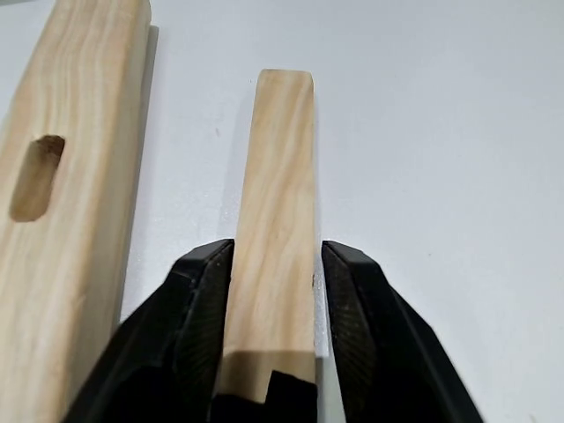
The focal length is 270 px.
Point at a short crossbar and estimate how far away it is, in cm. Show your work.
Position in the image: (275, 221)
Edges: (237, 231), (315, 241)
Span in pixels = √((315 − 237)² + (241 − 231)²) = 79 px
Actual span ≈ 2.7 cm
Distance = focal length × actual span ÷ span in pixels = 270 × 2.7 ÷ 79 = 9.2 cm
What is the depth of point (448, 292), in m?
0.101
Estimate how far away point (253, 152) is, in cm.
10.4
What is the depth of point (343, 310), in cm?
7.6
